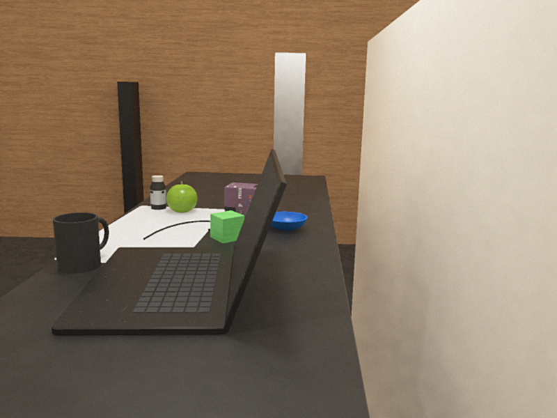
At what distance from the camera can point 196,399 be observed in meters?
0.55

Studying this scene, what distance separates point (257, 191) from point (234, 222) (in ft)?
0.57

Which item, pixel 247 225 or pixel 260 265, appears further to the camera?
pixel 260 265

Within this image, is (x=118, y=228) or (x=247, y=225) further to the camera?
(x=118, y=228)

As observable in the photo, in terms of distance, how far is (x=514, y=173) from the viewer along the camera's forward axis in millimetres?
511

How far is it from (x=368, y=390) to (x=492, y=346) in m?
1.05

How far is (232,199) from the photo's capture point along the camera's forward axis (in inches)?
50.64

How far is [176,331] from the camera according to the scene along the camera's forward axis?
685 mm

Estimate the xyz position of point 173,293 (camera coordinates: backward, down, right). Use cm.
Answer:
(-79.2, 13.4, -16.7)

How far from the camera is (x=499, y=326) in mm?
535

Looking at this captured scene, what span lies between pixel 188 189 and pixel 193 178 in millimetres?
538

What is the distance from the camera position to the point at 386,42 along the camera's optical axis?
1.40 meters

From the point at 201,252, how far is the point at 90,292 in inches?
9.97

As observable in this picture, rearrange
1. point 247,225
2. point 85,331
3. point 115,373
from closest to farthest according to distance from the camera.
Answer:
point 115,373
point 85,331
point 247,225

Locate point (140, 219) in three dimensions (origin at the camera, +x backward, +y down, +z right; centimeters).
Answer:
(-127.7, 2.6, -35.2)

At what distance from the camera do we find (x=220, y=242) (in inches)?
43.39

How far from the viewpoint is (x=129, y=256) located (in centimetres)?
96.4

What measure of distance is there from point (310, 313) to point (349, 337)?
0.09m

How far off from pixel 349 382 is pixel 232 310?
0.615 ft

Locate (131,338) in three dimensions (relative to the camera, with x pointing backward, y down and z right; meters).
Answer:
(-0.675, 0.176, -0.198)

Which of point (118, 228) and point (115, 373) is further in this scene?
point (118, 228)

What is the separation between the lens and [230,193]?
1283mm

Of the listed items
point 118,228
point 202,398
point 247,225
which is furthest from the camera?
point 118,228
